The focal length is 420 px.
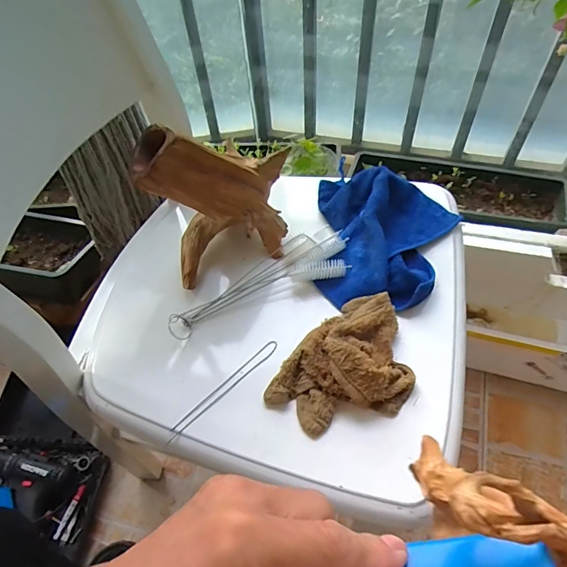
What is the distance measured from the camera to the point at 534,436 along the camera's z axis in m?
0.753

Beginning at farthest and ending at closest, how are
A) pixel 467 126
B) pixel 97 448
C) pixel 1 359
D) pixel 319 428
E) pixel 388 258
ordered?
pixel 467 126
pixel 1 359
pixel 97 448
pixel 388 258
pixel 319 428

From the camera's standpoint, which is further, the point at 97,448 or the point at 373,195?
the point at 97,448

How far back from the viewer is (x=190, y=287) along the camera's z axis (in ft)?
1.554

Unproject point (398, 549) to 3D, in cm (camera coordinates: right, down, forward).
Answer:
(5.5, 12.8, 20.1)

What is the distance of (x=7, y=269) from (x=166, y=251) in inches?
9.40

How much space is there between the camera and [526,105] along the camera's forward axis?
0.855m

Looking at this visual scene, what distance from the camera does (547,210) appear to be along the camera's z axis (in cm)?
88.0

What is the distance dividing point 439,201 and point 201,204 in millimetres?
314

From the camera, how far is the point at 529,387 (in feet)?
2.647

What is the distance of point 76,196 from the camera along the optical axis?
616 mm

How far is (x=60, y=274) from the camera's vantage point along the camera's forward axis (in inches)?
29.18

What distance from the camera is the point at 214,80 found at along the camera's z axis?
1.031 metres

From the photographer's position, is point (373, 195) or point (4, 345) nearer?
point (373, 195)

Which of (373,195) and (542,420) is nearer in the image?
(373,195)

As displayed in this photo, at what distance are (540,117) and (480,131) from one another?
0.123 meters

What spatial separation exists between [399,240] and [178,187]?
0.262 metres

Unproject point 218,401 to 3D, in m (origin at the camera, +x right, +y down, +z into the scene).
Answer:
(-0.063, 0.114, 0.402)

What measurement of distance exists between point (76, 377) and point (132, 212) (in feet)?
0.935

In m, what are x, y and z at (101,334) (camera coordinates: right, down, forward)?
(-0.208, 0.058, 0.476)

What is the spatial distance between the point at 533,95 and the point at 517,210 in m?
0.227

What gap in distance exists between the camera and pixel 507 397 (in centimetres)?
80.1

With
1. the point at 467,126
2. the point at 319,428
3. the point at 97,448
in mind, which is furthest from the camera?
the point at 467,126
